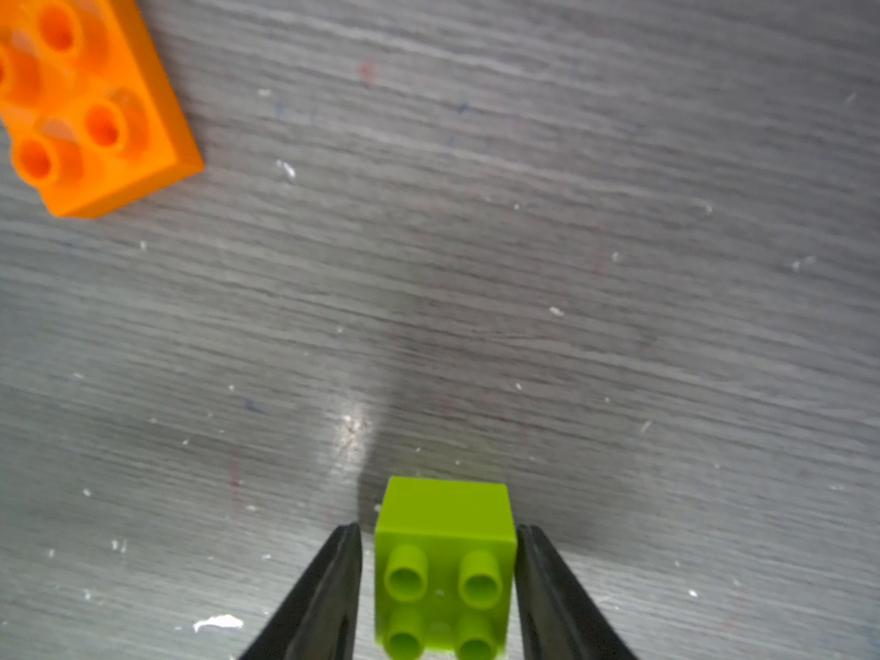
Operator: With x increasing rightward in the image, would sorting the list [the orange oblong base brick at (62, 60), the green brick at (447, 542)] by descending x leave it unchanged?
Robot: no
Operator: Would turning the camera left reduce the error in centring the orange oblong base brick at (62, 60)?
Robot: yes
